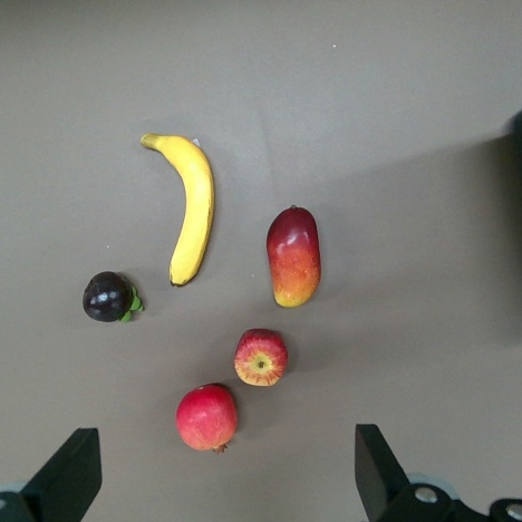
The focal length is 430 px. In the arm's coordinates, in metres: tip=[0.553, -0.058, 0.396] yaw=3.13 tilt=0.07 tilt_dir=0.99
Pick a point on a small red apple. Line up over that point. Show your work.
Small red apple: pixel (260, 356)
Where the gripper would land: (262, 273)
Error right in the picture ≈ -0.002 m
Error up in the picture ≈ -0.090 m
Picture right, in the arm's axes = (cos(yaw), sin(yaw)) = (cos(3.13), sin(3.13)) = (-1.000, 0.012)
Picture up, in the arm's axes = (-sin(yaw), cos(yaw)) = (-0.012, -1.000)
Move = error right * picture right + error up * picture up = -0.002 * (-1.000, 0.012) + (-0.090) * (-0.012, -1.000) = (0.003, 0.090) m
Goal = tip + move = (0.553, -0.058) + (0.003, 0.090) = (0.556, 0.032) m
Distance to move = sqrt(0.003^2 + 0.090^2) = 0.090 m
Lined up before moving (within 0.02 m)? 0.090 >= 0.02, so no
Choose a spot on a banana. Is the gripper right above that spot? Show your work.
Banana: pixel (183, 155)
Where the gripper would land: (262, 273)
Error right in the picture ≈ -0.091 m
Error up in the picture ≈ 0.149 m
Picture right, in the arm's axes = (cos(yaw), sin(yaw)) = (cos(3.13), sin(3.13)) = (-1.000, 0.012)
Picture up, in the arm's axes = (-sin(yaw), cos(yaw)) = (-0.012, -1.000)
Move = error right * picture right + error up * picture up = -0.091 * (-1.000, 0.012) + 0.149 * (-0.012, -1.000) = (0.089, -0.150) m
Goal = tip + move = (0.553, -0.058) + (0.089, -0.150) = (0.642, -0.208) m
Distance to move = sqrt(0.089^2 + (-0.150)^2) = 0.174 m
Lined up (within 0.02 m)? 0.174 >= 0.02, so no
